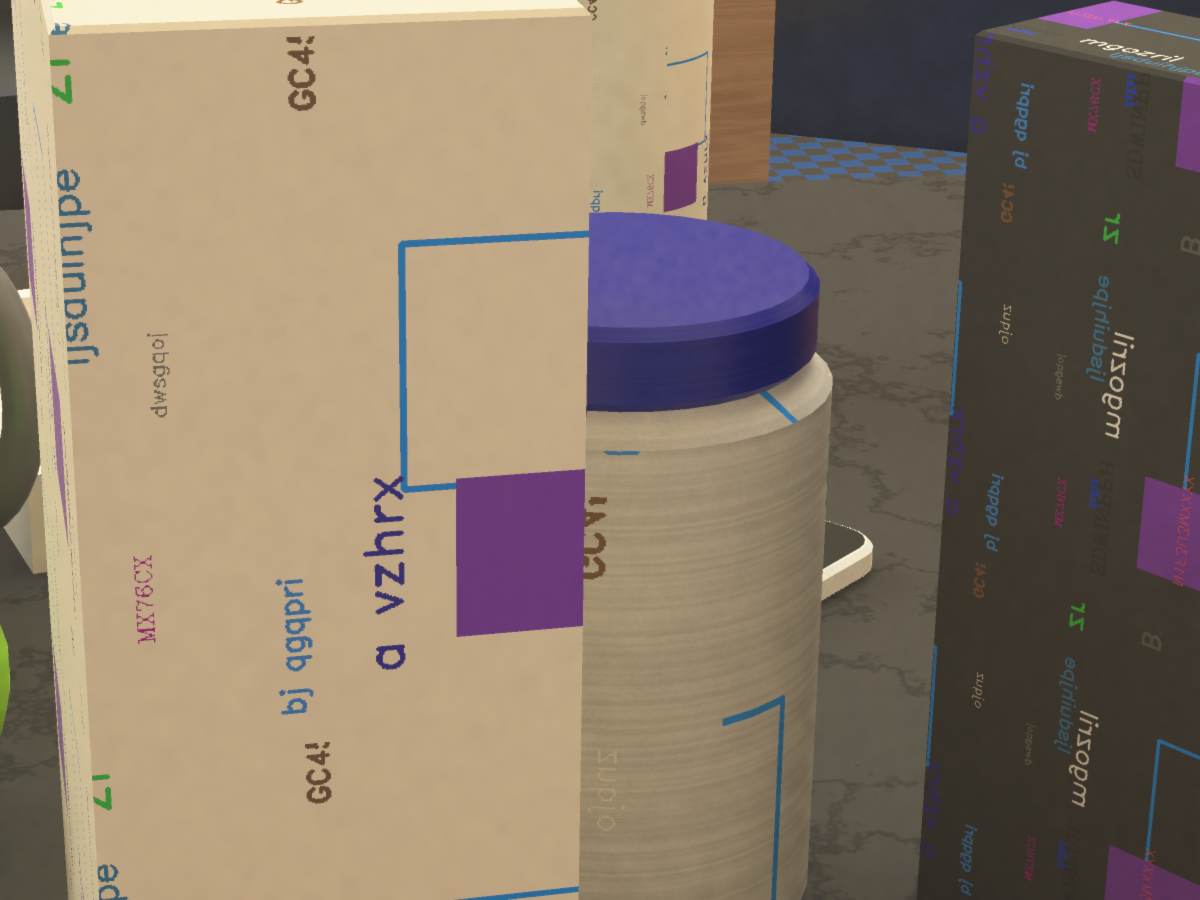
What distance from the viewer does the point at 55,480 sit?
0.401m

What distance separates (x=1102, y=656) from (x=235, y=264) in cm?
20.8

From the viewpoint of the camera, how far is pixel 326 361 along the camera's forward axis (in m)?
0.323

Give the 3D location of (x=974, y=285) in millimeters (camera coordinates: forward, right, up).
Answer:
(469, 64, 28)

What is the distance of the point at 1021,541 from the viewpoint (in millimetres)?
476

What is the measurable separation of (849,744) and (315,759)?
0.864ft

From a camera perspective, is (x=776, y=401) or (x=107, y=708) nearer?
(x=107, y=708)

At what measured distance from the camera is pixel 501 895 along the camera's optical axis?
35.5cm

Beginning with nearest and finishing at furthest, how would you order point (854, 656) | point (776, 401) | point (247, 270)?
point (247, 270)
point (776, 401)
point (854, 656)

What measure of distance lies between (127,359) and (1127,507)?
0.201 meters

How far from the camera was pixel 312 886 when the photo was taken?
34.8 centimetres

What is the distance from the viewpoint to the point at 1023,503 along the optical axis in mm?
473

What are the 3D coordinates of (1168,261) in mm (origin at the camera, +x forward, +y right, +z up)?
(439, 91, 30)

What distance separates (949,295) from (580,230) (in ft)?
1.853

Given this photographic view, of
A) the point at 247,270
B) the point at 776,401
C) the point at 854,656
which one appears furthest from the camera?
the point at 854,656

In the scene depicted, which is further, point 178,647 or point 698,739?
point 698,739

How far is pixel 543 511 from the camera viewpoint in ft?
1.104

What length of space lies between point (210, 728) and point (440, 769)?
0.099 ft

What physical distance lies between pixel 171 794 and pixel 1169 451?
0.187 m

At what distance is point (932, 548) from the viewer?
2.255 ft

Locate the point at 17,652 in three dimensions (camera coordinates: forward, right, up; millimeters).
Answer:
(623, -133, -46)

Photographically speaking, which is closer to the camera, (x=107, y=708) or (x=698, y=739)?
(x=107, y=708)

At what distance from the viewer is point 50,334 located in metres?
0.374
